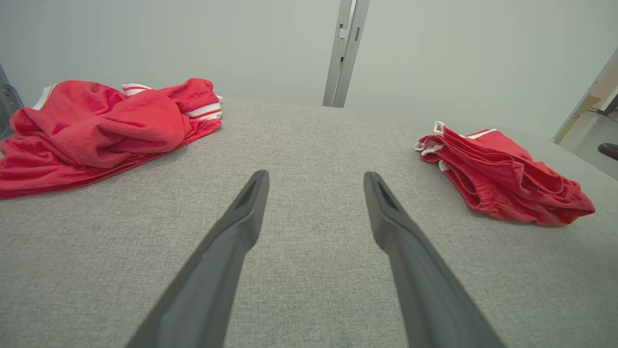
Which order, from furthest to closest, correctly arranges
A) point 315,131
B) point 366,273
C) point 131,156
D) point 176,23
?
point 176,23 → point 315,131 → point 131,156 → point 366,273

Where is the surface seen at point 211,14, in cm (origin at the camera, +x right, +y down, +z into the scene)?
(-26.0, -40.7, 62.1)

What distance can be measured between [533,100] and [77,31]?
1.517 metres

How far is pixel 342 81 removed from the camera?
0.763 meters

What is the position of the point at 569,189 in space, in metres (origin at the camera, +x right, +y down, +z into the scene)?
(0.290, 0.026, 0.250)

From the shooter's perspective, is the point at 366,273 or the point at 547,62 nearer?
the point at 366,273

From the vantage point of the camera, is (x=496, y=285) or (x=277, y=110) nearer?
(x=496, y=285)

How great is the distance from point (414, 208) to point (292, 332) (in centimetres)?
17.5

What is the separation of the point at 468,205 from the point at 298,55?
0.612 meters

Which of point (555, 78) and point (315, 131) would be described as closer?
point (315, 131)

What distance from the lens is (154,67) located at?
2.232 feet

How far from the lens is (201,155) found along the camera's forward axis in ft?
0.922

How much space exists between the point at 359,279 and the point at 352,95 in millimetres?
692

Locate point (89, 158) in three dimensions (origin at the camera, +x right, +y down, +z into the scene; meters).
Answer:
(-0.199, -0.007, 0.207)

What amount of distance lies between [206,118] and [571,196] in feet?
1.493

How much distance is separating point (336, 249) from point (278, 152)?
14.8 centimetres

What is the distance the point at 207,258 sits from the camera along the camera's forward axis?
6.4 cm

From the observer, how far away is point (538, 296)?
20.7cm

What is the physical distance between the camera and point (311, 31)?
67.1 centimetres

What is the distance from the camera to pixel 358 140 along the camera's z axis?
362mm

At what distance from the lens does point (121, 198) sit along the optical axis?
21.6 cm

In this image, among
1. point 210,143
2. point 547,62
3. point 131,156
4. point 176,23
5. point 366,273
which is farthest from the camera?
point 547,62

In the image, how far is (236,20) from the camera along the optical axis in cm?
63.7
